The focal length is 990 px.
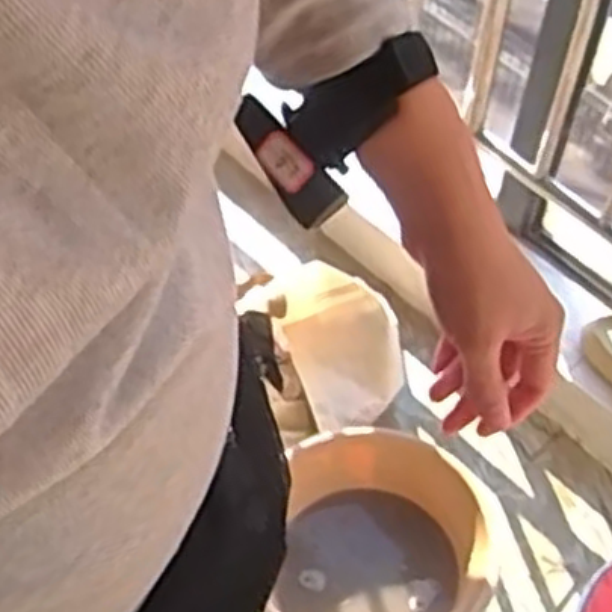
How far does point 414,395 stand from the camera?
173.5 centimetres

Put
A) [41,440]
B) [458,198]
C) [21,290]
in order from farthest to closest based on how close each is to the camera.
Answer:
[458,198] > [41,440] > [21,290]

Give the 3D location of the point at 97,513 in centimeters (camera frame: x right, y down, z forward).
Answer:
(-6.9, 6.9, 33.4)

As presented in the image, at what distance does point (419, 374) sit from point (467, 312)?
1.255 metres

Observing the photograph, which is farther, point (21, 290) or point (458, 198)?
point (458, 198)

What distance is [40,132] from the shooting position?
232mm

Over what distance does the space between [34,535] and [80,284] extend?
0.118 metres

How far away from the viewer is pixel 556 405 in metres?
1.619

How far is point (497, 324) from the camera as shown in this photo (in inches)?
19.11

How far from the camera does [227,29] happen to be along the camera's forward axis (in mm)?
257

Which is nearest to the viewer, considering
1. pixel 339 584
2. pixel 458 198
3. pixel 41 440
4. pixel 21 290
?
pixel 21 290

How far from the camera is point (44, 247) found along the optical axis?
23.0 cm

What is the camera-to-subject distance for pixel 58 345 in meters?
0.233

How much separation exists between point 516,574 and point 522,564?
23 mm

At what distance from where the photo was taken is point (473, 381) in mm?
515

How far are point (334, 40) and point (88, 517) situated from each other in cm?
24.8

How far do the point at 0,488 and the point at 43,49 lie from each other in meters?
0.123

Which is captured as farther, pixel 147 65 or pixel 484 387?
pixel 484 387

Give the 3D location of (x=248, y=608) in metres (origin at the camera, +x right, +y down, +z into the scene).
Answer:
(-0.028, 0.146, 0.474)

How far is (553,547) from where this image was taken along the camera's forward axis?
1484 mm

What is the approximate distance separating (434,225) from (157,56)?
0.880ft

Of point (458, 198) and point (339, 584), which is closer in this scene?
point (458, 198)

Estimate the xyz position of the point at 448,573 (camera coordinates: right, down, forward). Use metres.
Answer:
(0.214, 0.405, 1.463)
